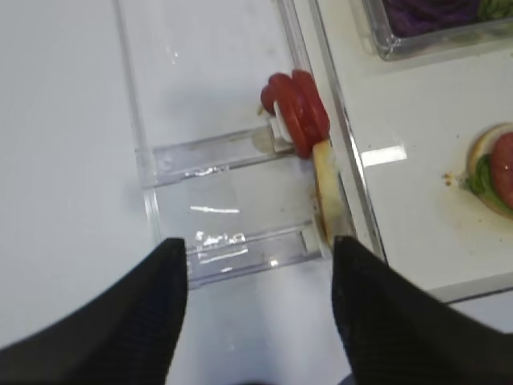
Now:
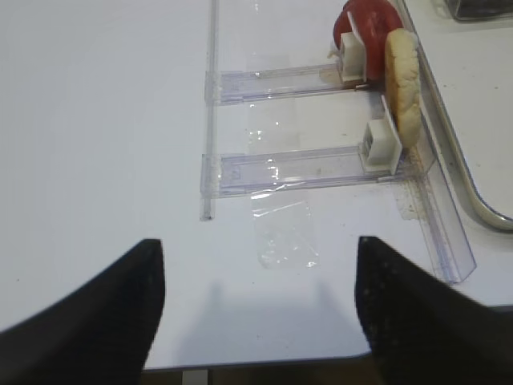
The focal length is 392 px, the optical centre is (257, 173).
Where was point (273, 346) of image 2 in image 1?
out of view
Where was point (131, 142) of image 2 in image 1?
[80, 243]
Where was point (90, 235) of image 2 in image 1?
hidden
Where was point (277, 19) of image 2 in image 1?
[199, 60]
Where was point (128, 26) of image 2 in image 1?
[33, 83]
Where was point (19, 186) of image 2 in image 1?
out of view
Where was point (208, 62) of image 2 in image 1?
[136, 130]
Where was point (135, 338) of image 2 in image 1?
on the gripper
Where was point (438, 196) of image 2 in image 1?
hidden
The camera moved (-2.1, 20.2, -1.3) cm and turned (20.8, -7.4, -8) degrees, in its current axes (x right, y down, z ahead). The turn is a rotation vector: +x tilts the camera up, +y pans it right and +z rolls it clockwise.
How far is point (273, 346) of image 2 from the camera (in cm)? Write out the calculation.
In image 1: out of view, so can't triangulate
Estimated depth ≈ 25.3 cm
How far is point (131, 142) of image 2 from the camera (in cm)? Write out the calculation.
In image 1: (80, 243)
Lens distortion: small
Without the rotation = (80, 243) rotated by (-20.8, 7.4, 8) degrees = (101, 373)
Shift in y = 373 - 142 = 231 px
Pixels from centre = 373 - 173 = 200 px
Depth = (focal length * move down - pixels from centre * move ahead) / shift = (392 * 20.2 - 200 * (-1.3)) / 231 = (7918.4 - (-260)) / 231 = 8178.4 / 231 = 35.4 cm
